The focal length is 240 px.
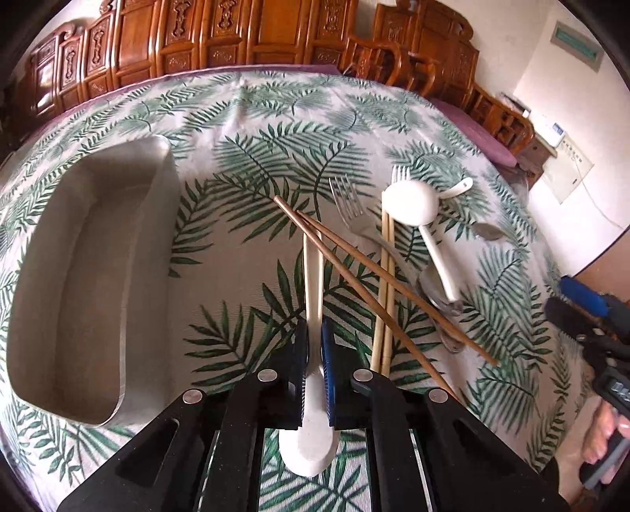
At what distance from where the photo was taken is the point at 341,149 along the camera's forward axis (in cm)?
26.3

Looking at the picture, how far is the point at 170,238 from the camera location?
0.156 metres

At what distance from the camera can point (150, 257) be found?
0.386ft

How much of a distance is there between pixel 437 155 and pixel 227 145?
0.303m

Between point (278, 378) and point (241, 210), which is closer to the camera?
point (278, 378)

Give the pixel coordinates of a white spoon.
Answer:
[313,283]

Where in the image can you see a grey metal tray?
(90,276)

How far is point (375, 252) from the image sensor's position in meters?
0.192

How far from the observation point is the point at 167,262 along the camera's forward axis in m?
0.148

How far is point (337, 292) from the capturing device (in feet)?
0.549

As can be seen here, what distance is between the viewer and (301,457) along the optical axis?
9.0cm

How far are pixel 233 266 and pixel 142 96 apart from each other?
0.487 metres

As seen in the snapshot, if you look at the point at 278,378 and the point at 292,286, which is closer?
the point at 278,378

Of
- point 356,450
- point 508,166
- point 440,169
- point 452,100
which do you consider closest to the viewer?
point 356,450

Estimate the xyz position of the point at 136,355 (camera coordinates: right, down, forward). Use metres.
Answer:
(-0.081, 0.040, 0.083)

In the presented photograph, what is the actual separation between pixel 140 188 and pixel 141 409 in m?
0.192

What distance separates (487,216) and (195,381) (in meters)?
0.362

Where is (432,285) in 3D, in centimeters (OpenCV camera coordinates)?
(9.5, 1.4, 17.8)

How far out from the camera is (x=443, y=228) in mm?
226
